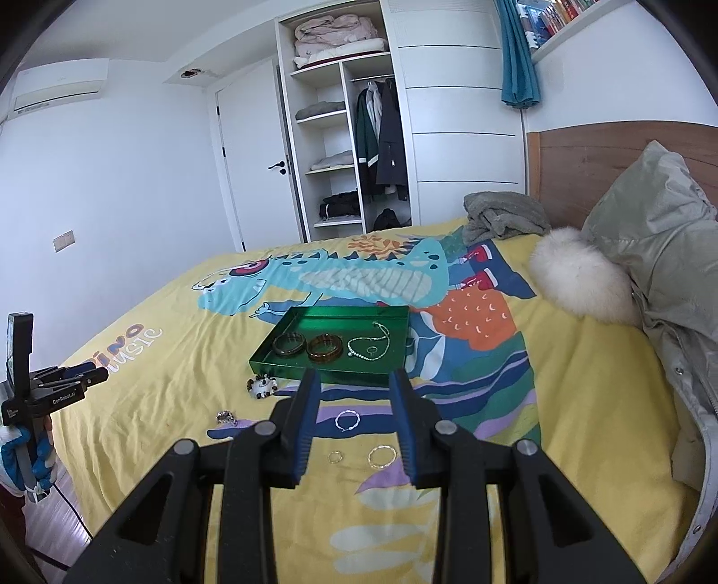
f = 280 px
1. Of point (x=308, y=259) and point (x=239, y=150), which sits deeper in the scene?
Of the two, point (x=308, y=259) and point (x=239, y=150), the farther is point (x=239, y=150).
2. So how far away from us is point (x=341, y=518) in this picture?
The camera sees point (x=341, y=518) at a depth of 0.26 m.
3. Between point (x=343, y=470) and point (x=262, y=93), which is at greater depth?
Of the two, point (x=343, y=470) and point (x=262, y=93), the farther is point (x=262, y=93).
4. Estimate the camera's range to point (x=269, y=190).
Looking through the camera, point (x=269, y=190) is about 2.19 m away.
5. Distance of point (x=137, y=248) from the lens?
The picture puts point (x=137, y=248) at a depth of 1.61 m.
